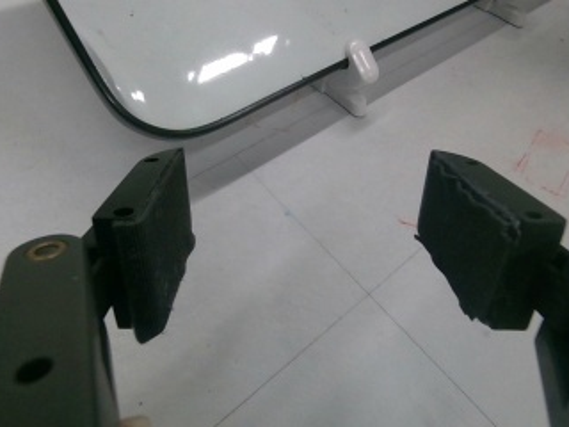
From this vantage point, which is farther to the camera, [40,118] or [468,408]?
[40,118]

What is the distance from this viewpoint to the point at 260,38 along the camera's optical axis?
16.9 cm

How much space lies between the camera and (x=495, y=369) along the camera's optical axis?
143mm

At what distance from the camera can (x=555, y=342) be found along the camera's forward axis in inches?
2.83

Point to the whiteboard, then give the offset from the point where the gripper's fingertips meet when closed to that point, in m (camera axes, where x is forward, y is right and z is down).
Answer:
(244, 45), offset (0.058, -0.021, -0.068)

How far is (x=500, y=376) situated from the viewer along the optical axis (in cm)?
14.2

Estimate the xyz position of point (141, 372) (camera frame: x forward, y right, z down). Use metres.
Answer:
(0.132, -0.049, 0.055)

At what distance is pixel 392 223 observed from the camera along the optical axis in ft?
0.581

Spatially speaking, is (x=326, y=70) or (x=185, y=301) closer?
(x=185, y=301)

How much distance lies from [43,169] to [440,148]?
7.80 inches

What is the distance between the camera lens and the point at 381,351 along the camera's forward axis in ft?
0.470

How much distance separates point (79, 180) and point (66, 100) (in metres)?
0.058

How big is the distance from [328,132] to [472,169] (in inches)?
4.67

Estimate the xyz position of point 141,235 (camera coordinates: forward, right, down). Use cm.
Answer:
(7.5, -2.8, 0.4)

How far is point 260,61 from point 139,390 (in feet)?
0.453

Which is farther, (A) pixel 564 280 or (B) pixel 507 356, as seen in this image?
(B) pixel 507 356

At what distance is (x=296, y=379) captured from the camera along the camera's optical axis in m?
0.135

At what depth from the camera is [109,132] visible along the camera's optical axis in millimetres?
195
